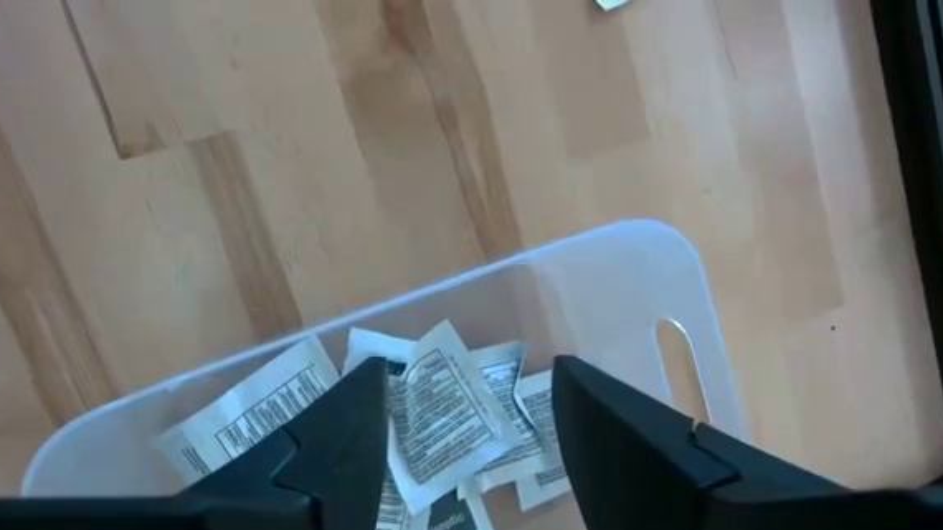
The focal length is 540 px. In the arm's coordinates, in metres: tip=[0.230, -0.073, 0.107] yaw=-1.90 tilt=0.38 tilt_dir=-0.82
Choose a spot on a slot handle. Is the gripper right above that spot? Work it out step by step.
Slot handle: at (677, 367)
Where the gripper would land: (405, 330)
Gap right in the image ≈ 0.131 m
Gap up in the image ≈ -0.021 m
Image right, in the arm's axes = (cos(yaw), sin(yaw)) = (cos(-1.90), sin(-1.90)) = (-0.323, -0.946)
Image up, in the arm's axes = (-sin(yaw), cos(yaw)) = (0.946, -0.323)
Move = gap right × image right + gap up × image up = 0.131 × (-0.323, -0.946) + (-0.021) × (0.946, -0.323) = (-0.062, -0.117) m
Target = tip + move = (0.230, -0.073) + (-0.062, -0.117) = (0.168, -0.190) m
Distance to move = √((-0.062)² + (-0.117)²) = 0.132 m
Lined up (within 0.02 m)? 0.132 ≥ 0.02, so no
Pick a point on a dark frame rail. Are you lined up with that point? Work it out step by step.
Dark frame rail: at (914, 198)
Where the gripper would land: (405, 330)
Gap right in the image ≈ 0.270 m
Gap up in the image ≈ 0.064 m
Image right, in the arm's axes = (cos(yaw), sin(yaw)) = (cos(-1.90), sin(-1.90)) = (-0.323, -0.946)
Image up, in the arm's axes = (-sin(yaw), cos(yaw)) = (0.946, -0.323)
Move = gap right × image right + gap up × image up = 0.270 × (-0.323, -0.946) + 0.064 × (0.946, -0.323) = (-0.027, -0.276) m
Target = tip + move = (0.230, -0.073) + (-0.027, -0.276) = (0.203, -0.349) m
Distance to move = √((-0.027)² + (-0.276)²) = 0.277 m
Lined up (within 0.02 m)? 0.277 ≥ 0.02, so no
